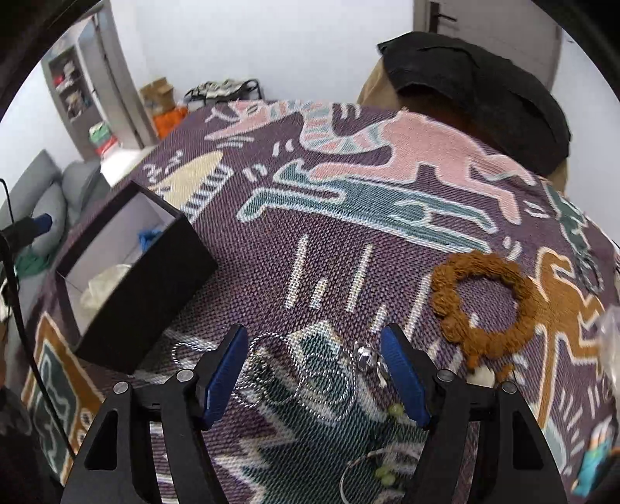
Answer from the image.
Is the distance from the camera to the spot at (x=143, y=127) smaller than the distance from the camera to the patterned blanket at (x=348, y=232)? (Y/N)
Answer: N
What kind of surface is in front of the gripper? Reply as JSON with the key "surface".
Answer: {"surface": "patterned woven cloth"}
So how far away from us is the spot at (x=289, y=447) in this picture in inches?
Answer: 4.2
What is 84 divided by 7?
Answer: 12
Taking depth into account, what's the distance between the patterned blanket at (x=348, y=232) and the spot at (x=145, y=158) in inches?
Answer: 13.5
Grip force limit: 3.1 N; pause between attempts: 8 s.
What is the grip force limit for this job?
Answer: The grip force limit is 3.1 N.
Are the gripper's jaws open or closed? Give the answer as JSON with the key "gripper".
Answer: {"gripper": "open"}
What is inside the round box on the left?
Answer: The box is rectangular, not round; it holds something whitish and something blue.
